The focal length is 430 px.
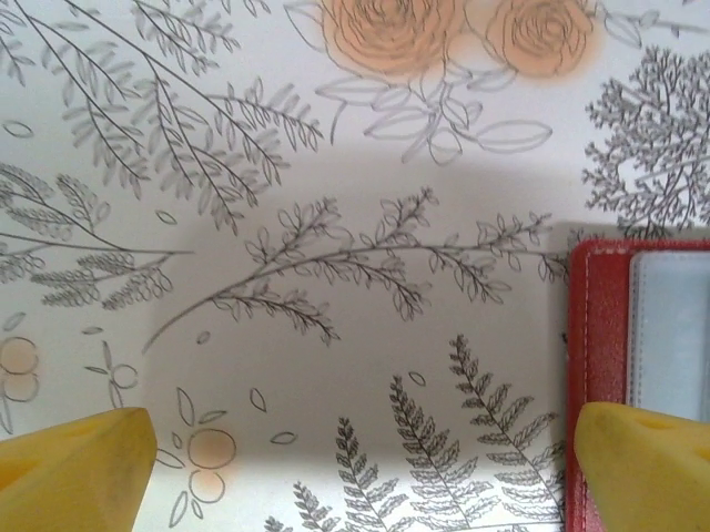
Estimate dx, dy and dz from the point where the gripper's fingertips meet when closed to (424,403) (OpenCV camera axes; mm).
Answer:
(16, 2, 22)

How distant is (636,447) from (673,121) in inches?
3.57

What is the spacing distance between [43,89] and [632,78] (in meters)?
0.16

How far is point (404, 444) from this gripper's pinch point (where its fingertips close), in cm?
2.7

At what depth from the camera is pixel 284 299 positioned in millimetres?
116

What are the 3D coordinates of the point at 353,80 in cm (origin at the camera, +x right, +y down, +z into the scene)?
(-0.1, -5.1, 11.7)

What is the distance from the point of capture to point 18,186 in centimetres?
11.6

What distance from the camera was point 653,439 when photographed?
72mm

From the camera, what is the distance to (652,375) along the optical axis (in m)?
0.11

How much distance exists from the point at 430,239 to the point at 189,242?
0.07m

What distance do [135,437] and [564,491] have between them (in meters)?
0.11

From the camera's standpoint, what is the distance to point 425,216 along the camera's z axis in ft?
0.38

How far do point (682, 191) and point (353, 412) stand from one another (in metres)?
0.11

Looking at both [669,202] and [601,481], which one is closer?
[601,481]

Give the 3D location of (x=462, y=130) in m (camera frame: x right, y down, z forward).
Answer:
(0.028, -0.037, 0.117)

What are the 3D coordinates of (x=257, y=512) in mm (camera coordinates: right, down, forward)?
(-27, 66, 115)

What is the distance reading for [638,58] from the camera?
11.7cm

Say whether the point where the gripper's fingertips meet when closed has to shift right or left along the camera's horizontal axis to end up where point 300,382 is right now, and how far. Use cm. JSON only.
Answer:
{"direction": "left", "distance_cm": 1.7}

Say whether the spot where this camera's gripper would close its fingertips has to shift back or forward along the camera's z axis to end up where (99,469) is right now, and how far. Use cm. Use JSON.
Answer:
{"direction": "back", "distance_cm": 1.8}

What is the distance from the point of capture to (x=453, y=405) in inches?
4.54

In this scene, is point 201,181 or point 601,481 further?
point 201,181

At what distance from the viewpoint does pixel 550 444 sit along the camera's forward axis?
0.377 feet

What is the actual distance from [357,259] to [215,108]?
5.7cm

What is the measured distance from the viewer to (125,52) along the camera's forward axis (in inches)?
4.61
